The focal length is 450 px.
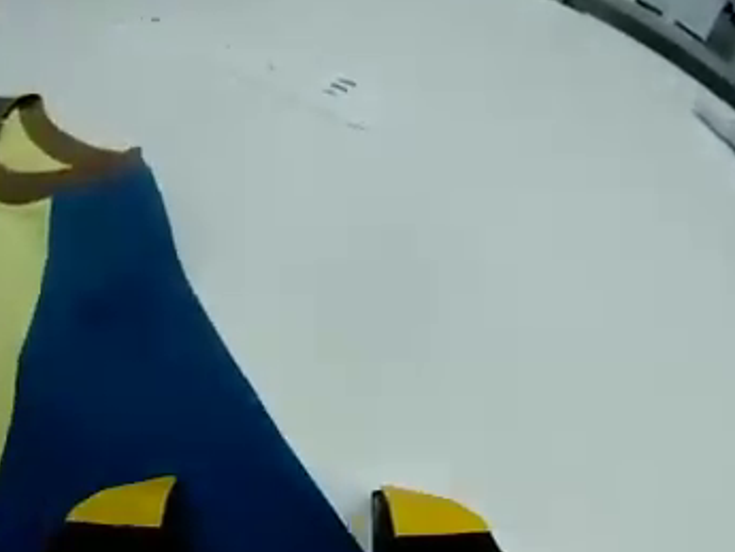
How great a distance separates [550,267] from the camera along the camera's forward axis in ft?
0.679

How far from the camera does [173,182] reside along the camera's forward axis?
0.197 meters

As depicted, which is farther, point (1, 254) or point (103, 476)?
point (1, 254)

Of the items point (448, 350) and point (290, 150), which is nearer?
point (448, 350)

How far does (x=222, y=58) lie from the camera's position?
11.12 inches

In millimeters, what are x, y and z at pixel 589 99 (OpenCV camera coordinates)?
(210, -157, 356)

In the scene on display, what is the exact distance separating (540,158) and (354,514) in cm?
23.1

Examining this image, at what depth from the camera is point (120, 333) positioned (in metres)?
0.140

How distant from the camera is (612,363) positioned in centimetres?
18.0

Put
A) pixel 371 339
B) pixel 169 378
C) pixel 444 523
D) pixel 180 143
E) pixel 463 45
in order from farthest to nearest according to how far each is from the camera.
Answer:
1. pixel 463 45
2. pixel 180 143
3. pixel 371 339
4. pixel 169 378
5. pixel 444 523

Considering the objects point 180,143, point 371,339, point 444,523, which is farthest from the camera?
point 180,143

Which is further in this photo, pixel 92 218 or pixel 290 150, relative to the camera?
pixel 290 150

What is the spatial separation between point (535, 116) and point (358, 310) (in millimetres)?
226

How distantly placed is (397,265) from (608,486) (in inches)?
5.01

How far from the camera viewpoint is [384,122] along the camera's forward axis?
0.256m

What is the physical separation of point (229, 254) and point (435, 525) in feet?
0.428

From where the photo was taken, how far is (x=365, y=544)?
12.0 cm

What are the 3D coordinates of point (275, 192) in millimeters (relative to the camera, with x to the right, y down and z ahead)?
(-42, -39, 204)

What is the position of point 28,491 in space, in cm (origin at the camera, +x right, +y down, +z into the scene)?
(-10.0, 6.8, 9.8)

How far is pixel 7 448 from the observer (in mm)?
104

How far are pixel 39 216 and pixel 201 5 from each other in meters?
0.305

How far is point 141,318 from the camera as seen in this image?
14.6 centimetres

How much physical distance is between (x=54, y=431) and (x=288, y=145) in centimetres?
17.6
